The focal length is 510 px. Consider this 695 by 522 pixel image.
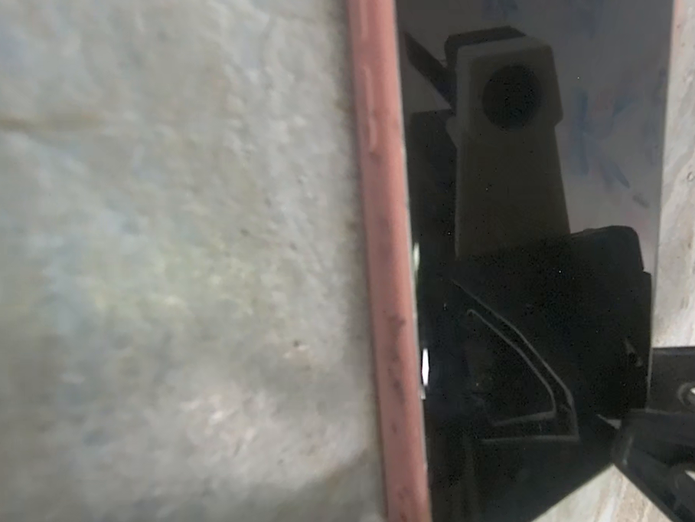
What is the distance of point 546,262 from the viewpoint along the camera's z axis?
9.9 centimetres

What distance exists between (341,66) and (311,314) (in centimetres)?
3.6

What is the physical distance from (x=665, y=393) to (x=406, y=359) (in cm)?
8.3

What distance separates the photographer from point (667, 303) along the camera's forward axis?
15.9 centimetres

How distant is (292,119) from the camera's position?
77mm

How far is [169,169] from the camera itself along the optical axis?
0.234ft

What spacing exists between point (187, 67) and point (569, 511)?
0.485ft

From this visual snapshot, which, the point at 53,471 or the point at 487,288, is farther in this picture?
the point at 487,288

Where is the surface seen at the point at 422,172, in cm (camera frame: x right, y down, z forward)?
(1.2, -1.3, 8.2)

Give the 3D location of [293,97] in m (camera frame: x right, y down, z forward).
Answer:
(-0.007, -0.021, 0.077)

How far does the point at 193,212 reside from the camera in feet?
0.241

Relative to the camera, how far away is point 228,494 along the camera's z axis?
8.4 cm

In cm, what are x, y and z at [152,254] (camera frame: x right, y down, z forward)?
(-2.3, -0.1, 7.2)

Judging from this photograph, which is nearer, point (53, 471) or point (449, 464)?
point (53, 471)

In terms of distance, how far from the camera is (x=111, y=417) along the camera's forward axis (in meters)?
0.074

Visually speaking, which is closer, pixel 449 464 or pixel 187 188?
pixel 187 188

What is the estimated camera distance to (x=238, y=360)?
8.1cm

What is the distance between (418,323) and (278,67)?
0.042 metres

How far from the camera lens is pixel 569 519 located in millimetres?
146

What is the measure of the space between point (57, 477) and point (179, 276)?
2.5 cm

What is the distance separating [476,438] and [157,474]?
0.175 ft
